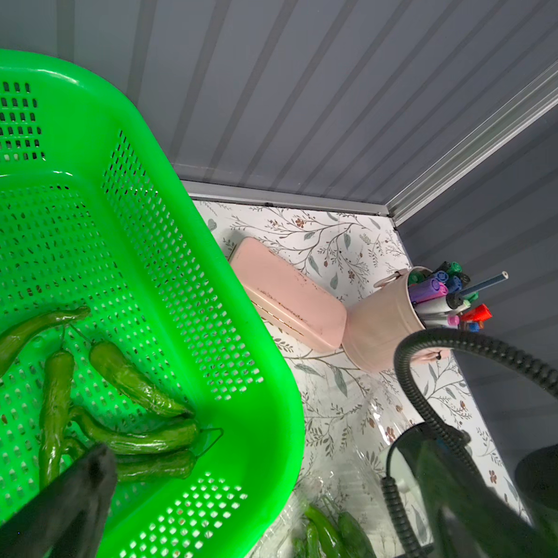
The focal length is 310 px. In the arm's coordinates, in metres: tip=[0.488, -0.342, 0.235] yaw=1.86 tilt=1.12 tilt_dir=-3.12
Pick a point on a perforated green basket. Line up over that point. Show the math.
Perforated green basket: at (203, 271)
Going straight down, the gripper lands at: (140, 481)
Gap right in the image ≈ 0.009 m
Gap up in the image ≈ 0.138 m
Image right, in the arm's axes = (cos(yaw), sin(yaw)) = (cos(1.86), sin(1.86)) = (-0.285, 0.958)
Image up, in the arm's axes = (-sin(yaw), cos(yaw)) = (-0.958, -0.285)
Move = gap right * image right + gap up * image up = 0.009 * (-0.285, 0.958) + 0.138 * (-0.958, -0.285) = (-0.135, -0.031) m
New position = tip + move = (0.488, -0.342) + (-0.135, -0.031) = (0.353, -0.373) m
Length of the move = sqrt((-0.135)^2 + (-0.031)^2) = 0.139 m
Lined up already (within 0.02 m)? 0.139 >= 0.02, so no
